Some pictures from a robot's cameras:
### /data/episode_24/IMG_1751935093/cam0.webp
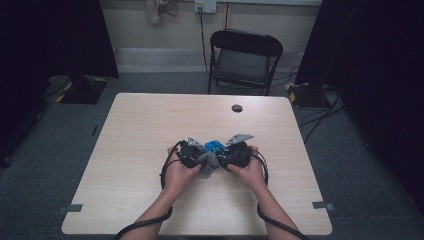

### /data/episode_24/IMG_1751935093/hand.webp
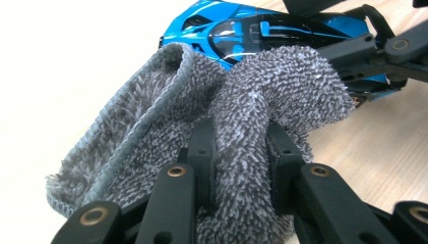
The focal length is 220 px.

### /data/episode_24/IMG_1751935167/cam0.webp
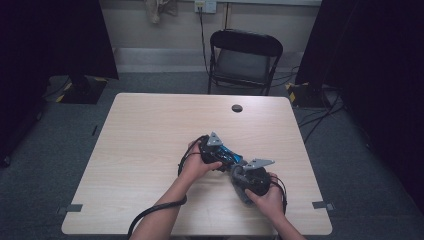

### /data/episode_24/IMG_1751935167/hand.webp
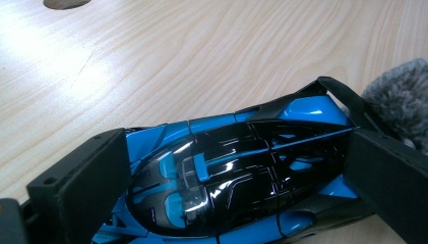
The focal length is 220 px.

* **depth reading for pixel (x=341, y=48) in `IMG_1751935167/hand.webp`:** 19.2 centimeters
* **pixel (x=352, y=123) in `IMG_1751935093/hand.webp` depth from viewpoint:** 15.0 centimeters
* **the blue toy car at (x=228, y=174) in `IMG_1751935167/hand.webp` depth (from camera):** 8.8 centimeters
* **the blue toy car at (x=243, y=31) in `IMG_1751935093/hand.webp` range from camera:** 13.7 centimeters
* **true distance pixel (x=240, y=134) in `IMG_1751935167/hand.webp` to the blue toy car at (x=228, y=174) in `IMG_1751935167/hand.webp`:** 2.0 centimeters
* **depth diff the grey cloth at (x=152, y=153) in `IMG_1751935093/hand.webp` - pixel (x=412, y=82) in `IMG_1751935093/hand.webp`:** -9.5 centimeters
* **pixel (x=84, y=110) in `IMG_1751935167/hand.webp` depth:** 14.6 centimeters
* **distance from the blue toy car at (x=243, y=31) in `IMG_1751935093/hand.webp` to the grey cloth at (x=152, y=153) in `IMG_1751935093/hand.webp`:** 9.8 centimeters
